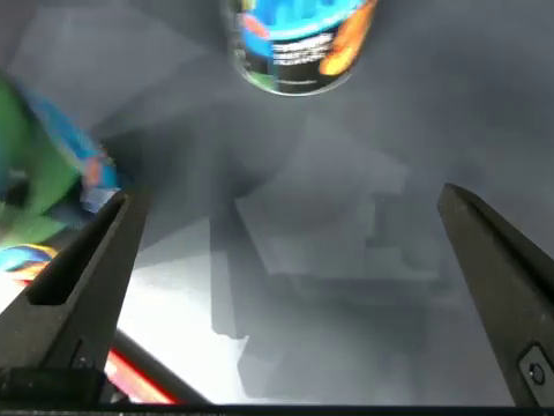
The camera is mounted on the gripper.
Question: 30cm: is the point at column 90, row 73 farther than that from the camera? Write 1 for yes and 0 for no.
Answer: 0

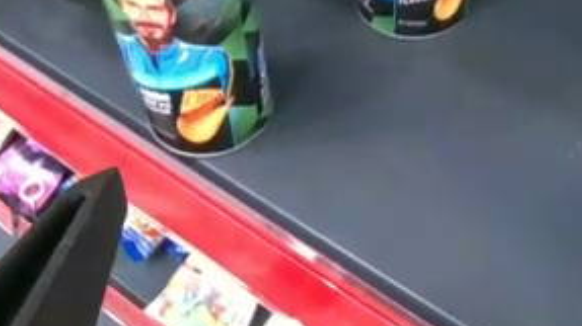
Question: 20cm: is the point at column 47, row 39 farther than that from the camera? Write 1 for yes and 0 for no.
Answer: 1

